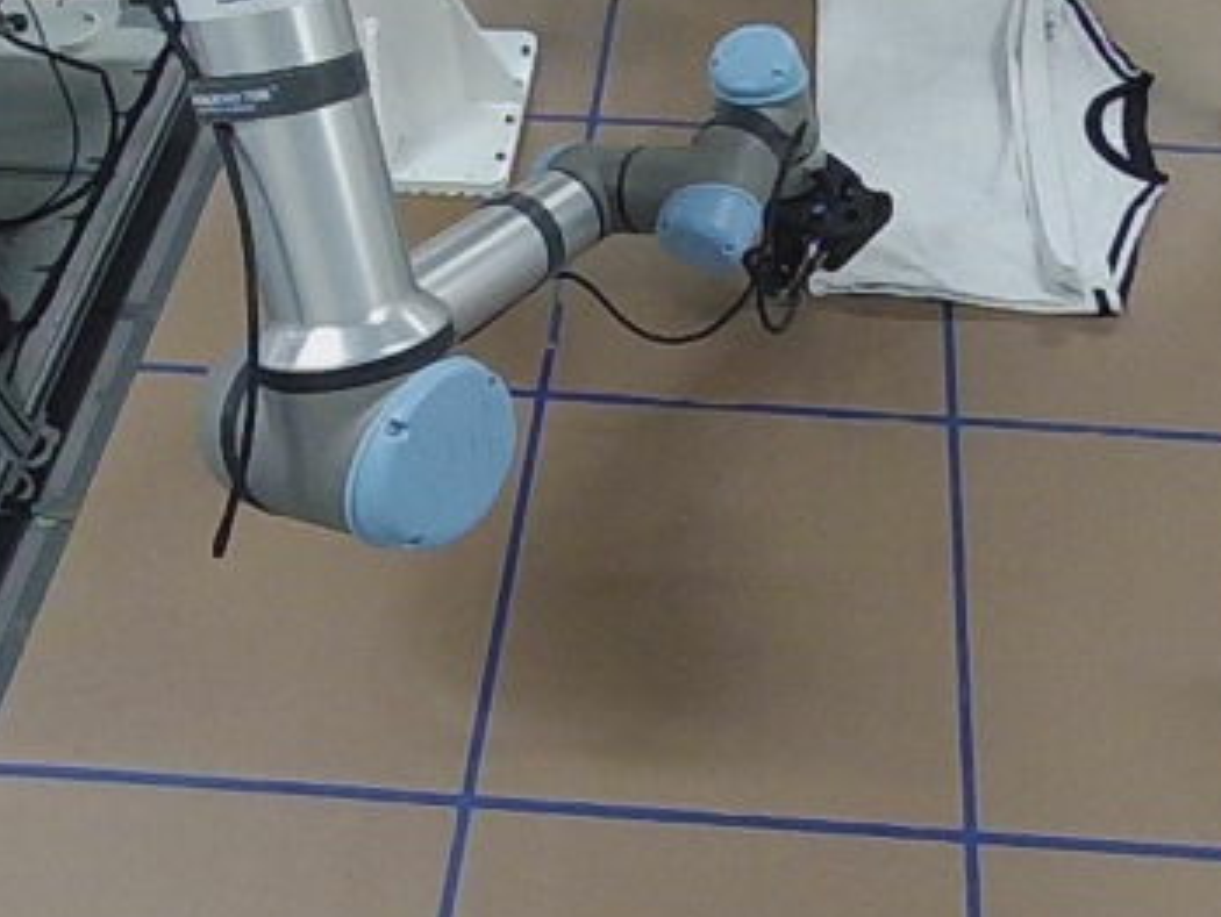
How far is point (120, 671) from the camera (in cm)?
108.9
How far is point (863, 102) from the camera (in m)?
1.488
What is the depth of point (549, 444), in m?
1.222
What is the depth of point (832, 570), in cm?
115.0
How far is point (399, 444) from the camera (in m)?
0.708
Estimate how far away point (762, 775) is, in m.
1.034
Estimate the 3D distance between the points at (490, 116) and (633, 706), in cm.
72.7
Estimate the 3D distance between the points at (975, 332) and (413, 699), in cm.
65.4
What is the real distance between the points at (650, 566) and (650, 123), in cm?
58.2
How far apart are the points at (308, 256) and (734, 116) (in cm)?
44.9
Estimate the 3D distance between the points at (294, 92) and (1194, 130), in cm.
114.1
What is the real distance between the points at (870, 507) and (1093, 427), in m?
0.238
